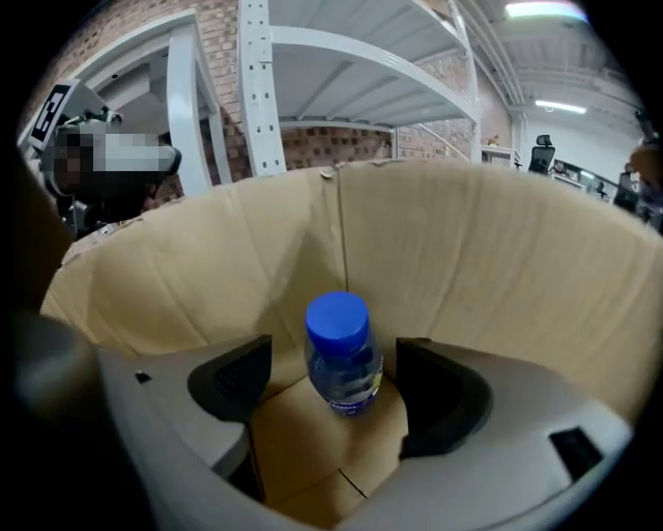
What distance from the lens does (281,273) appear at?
0.159 meters

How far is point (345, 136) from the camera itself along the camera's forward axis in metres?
0.829

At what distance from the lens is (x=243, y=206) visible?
0.123m

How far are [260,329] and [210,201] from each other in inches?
5.39

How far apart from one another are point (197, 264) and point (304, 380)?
247mm

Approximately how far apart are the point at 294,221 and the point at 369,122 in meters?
1.071

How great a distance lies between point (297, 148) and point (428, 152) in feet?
3.926

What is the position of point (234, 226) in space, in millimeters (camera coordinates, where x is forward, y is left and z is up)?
(123, 85, 31)

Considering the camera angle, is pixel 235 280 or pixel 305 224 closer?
pixel 235 280

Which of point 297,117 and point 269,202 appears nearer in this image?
point 269,202

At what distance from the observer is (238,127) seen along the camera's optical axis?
58.6 cm

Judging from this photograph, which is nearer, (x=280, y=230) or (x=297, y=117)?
(x=280, y=230)

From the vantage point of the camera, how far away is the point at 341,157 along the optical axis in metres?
0.882

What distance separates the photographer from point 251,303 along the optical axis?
0.145m

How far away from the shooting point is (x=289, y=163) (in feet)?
2.562

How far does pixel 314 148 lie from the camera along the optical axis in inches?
31.31

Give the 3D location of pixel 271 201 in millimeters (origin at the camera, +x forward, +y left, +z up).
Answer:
(134, 55, 55)

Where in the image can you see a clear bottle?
(339,357)
